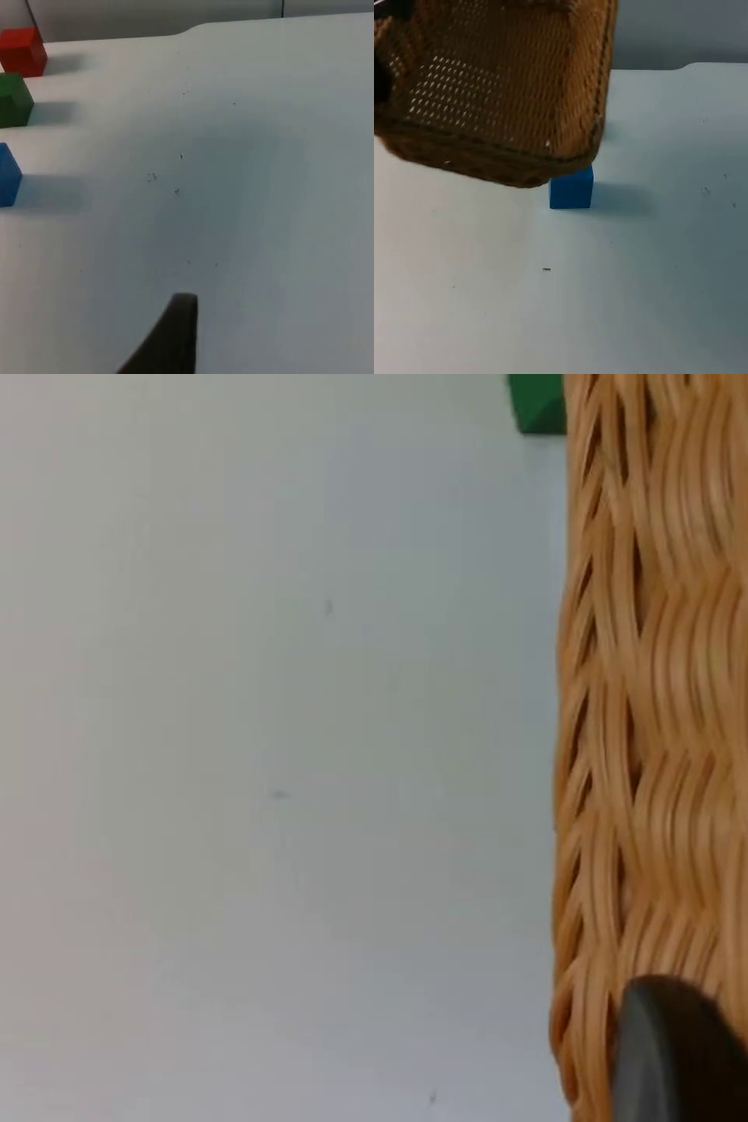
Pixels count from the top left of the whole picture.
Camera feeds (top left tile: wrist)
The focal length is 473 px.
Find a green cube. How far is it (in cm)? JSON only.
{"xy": [2, 100], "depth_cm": 58.0}
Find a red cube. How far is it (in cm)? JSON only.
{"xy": [21, 51], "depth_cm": 65.4}
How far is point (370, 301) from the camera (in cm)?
42.2
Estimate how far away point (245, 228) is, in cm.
48.3
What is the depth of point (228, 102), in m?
0.618
